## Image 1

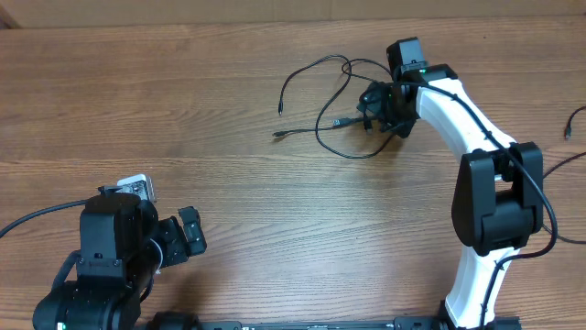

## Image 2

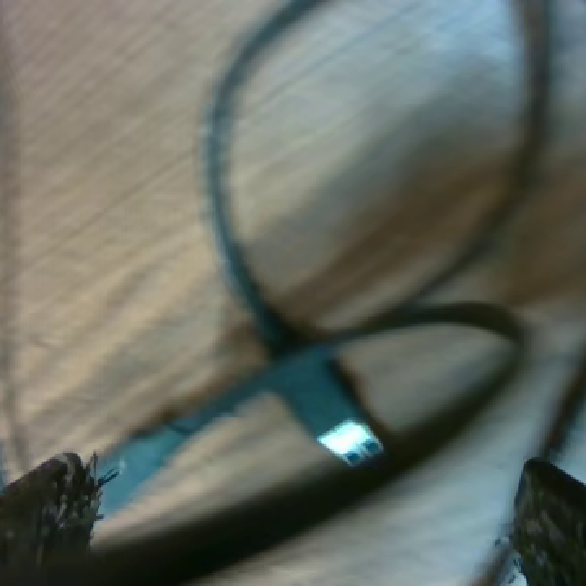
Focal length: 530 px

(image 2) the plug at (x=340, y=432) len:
3.4cm.
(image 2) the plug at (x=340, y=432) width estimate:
1.7cm.
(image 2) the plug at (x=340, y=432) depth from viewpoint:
14.2cm.
